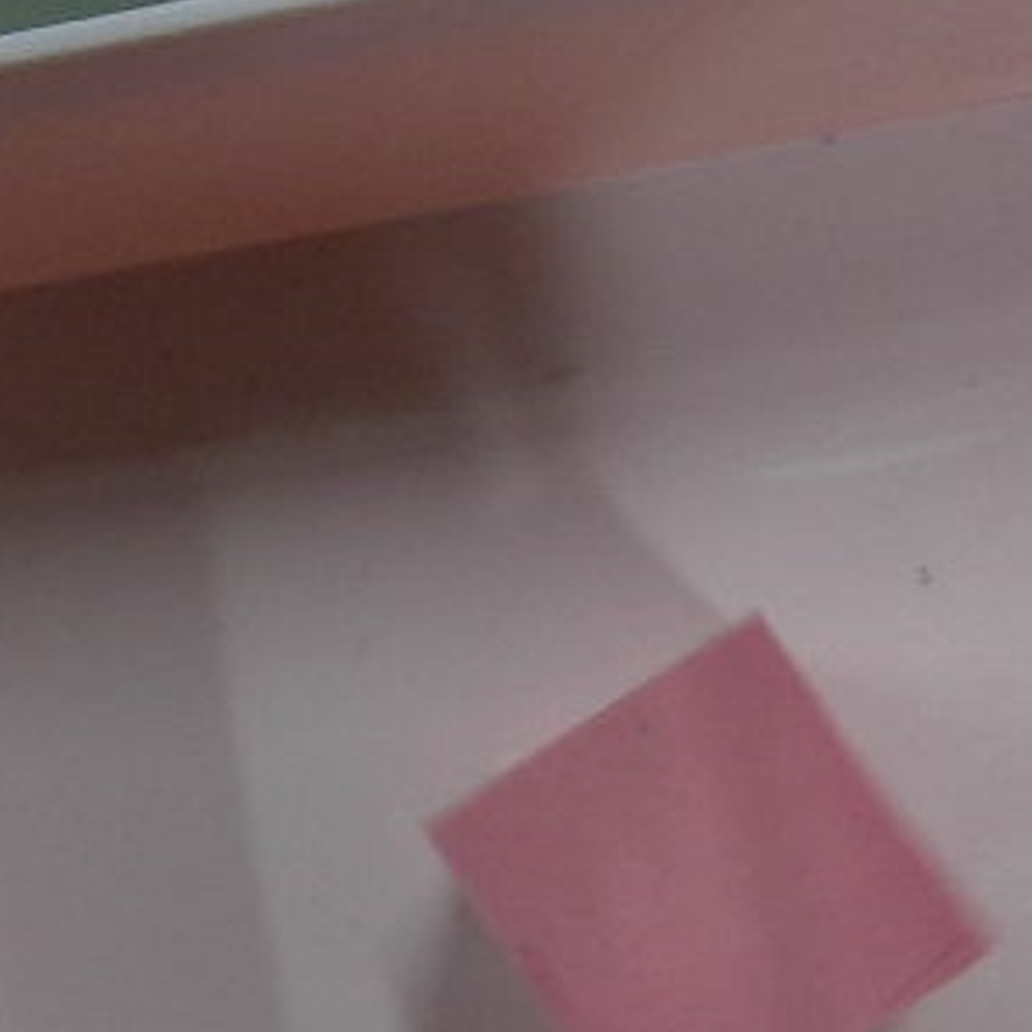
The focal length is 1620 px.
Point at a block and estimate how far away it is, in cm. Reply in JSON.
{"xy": [718, 911], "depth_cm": 24.8}
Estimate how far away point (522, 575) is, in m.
0.311
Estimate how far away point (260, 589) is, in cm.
31.7
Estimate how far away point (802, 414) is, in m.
0.305
